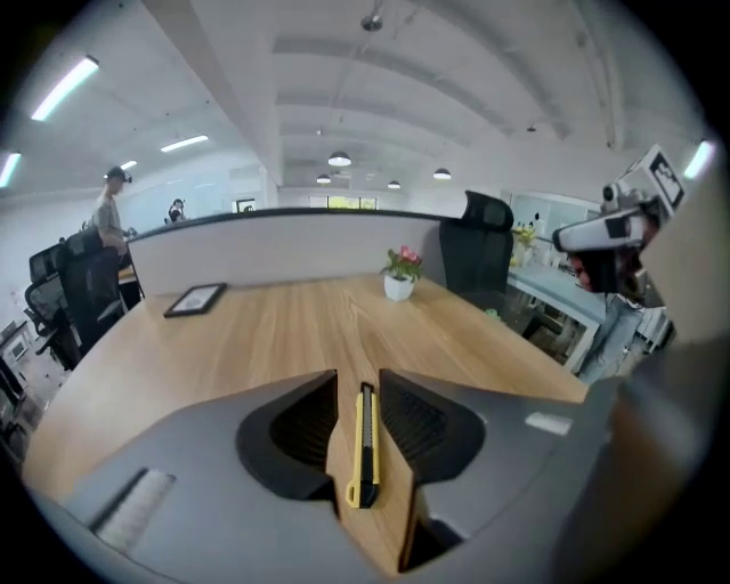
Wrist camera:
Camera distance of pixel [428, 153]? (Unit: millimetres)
It's 4480 millimetres away.
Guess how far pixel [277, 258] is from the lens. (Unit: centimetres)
The depth is 58.1 centimetres.
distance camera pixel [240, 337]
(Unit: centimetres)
I'd say 33.6 centimetres.
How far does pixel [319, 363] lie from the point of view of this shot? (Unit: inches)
Roughly 11.7 inches from the viewpoint.
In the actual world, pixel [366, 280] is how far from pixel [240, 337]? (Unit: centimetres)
Just about 46.4 centimetres.
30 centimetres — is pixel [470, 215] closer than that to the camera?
no
